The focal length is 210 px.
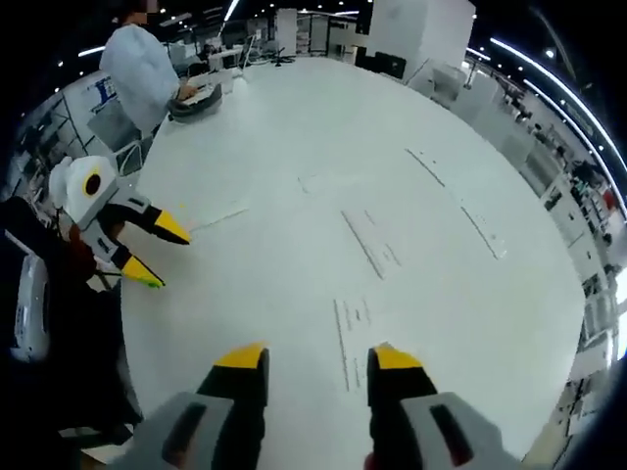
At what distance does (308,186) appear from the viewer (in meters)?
0.298

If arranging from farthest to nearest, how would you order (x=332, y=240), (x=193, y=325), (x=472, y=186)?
(x=472, y=186)
(x=332, y=240)
(x=193, y=325)

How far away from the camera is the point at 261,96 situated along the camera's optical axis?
0.524m

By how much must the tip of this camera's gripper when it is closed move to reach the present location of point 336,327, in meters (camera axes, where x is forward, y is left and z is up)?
(0.073, -0.010, -0.026)

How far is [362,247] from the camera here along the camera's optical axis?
251 millimetres

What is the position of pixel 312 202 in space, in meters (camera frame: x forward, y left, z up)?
(0.283, 0.005, 0.065)

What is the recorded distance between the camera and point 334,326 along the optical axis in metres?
0.202

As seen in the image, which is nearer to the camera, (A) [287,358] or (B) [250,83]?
(A) [287,358]

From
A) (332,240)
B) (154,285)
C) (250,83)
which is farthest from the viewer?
(250,83)

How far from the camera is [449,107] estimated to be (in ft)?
5.075

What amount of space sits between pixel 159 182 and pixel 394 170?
0.447m

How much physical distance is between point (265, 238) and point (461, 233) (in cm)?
30.4

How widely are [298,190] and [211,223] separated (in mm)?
134

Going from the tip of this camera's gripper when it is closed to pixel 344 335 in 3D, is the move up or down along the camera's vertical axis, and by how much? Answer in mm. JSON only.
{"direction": "down", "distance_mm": 33}

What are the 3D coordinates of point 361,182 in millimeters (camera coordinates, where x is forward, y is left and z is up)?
(312, -72, 105)

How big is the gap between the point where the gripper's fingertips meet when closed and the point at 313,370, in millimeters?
83

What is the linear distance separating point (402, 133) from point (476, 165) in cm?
23.6

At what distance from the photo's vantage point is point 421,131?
45.6 cm

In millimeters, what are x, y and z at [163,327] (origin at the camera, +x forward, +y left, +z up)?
(181, 180, -93)

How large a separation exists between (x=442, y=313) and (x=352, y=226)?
163mm

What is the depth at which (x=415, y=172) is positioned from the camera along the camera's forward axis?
13.48 inches

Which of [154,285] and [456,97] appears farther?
[456,97]

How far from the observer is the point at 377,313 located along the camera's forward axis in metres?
0.210

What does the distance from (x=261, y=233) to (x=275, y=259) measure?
0.043m

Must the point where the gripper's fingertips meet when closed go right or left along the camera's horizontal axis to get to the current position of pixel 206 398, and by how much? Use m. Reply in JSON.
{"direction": "left", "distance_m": 0.052}

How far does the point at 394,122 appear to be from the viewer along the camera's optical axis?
46.0 centimetres

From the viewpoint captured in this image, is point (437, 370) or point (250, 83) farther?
point (250, 83)
